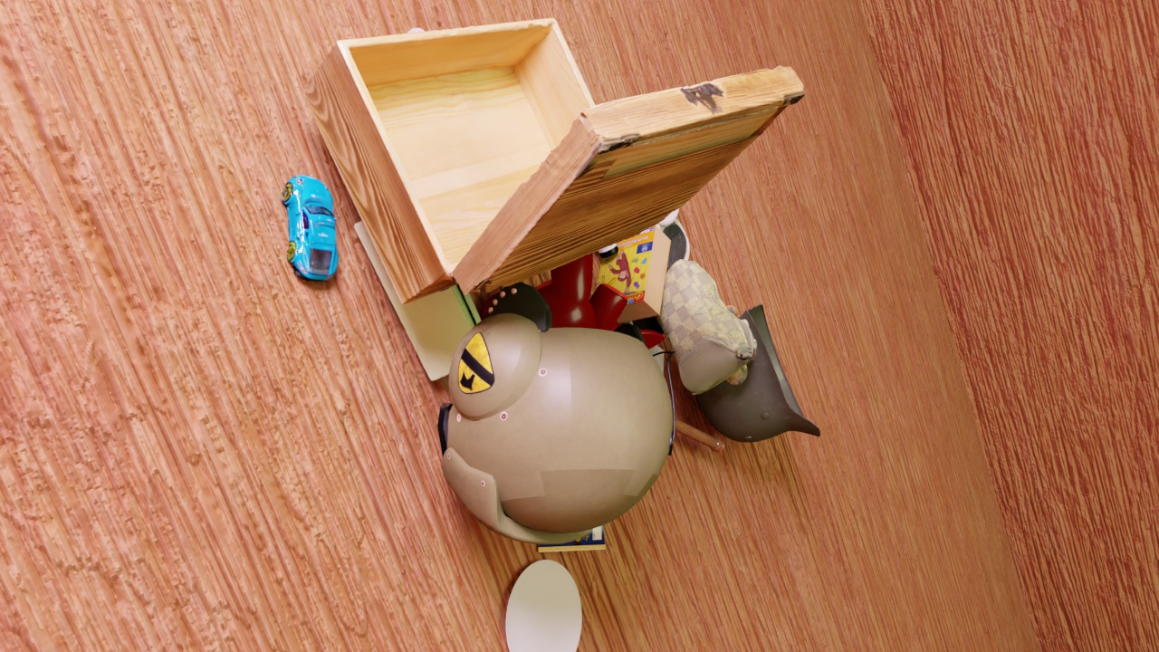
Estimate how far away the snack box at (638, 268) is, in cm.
117.8
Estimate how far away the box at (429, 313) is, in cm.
90.5
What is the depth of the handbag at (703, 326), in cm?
117.2
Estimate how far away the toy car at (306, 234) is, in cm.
80.1
